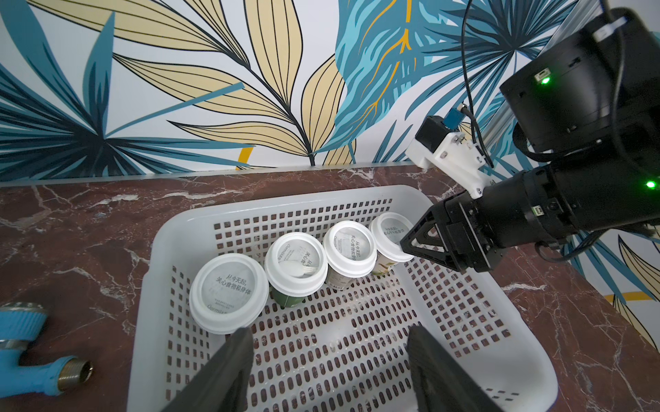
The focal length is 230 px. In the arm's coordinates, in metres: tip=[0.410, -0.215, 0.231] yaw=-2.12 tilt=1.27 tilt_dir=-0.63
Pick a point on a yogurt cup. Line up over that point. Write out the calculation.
Yogurt cup: pixel (230, 284)
Going straight down, the gripper lands at: (276, 406)
Offset right in the picture ≈ -0.067 m
Offset up in the picture ≈ 0.081 m
Picture right, in the arm's axes = (cos(yaw), sin(yaw)) = (cos(-2.12), sin(-2.12)) = (-0.522, -0.853)
Picture up, in the arm's axes = (-sin(yaw), cos(yaw)) = (0.853, -0.522)
Move = offset right × picture right + offset up × picture up = -0.067 × (-0.522, -0.853) + 0.081 × (0.853, -0.522) = (0.104, 0.015) m
Goal = tip + move = (0.410, -0.215) + (0.104, 0.015) = (0.514, -0.200) m
Distance to move = √(0.104² + 0.015²) = 0.105 m
Already lined up (within 0.02 m)? 0.105 ≥ 0.02, so no
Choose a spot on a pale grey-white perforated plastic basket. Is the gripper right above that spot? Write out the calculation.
Pale grey-white perforated plastic basket: pixel (331, 356)
Going straight down, the gripper lands at: (276, 406)
Offset right in the picture ≈ 0.057 m
Offset up in the picture ≈ 0.045 m
Picture right, in the arm's axes = (cos(yaw), sin(yaw)) = (cos(-2.12), sin(-2.12)) = (-0.522, -0.853)
Picture up, in the arm's axes = (-sin(yaw), cos(yaw)) = (0.853, -0.522)
Move = offset right × picture right + offset up × picture up = 0.057 × (-0.522, -0.853) + 0.045 × (0.853, -0.522) = (0.009, -0.072) m
Goal = tip + move = (0.410, -0.215) + (0.009, -0.072) = (0.419, -0.287) m
Distance to move = √(0.009² + (-0.072)²) = 0.073 m
Lined up (within 0.02 m)? 0.073 ≥ 0.02, so no
